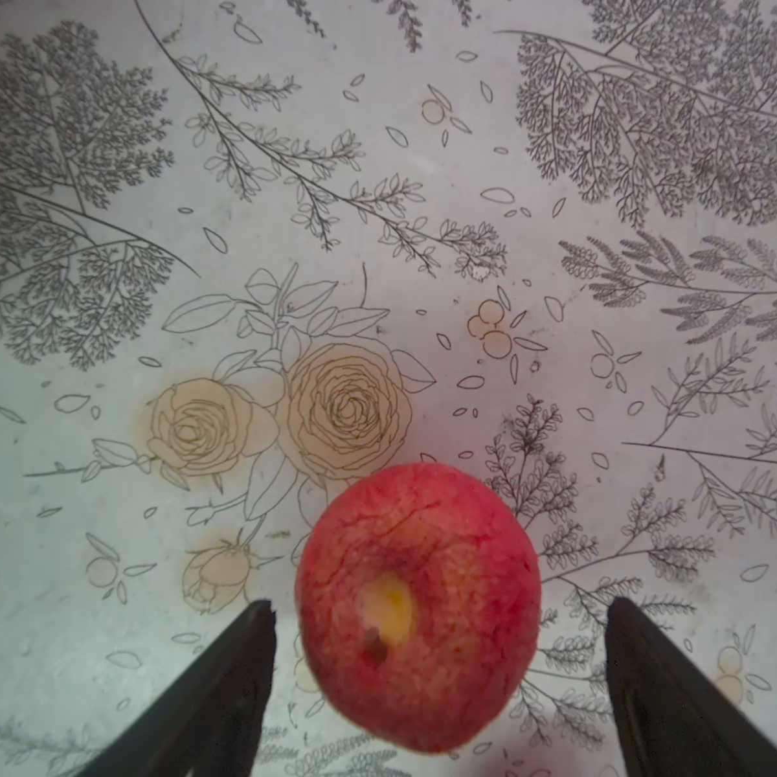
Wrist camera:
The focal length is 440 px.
My fingers reach the apple at (x=416, y=589) once I move 0 centimeters left, 2 centimeters up and 1 centimeter back.
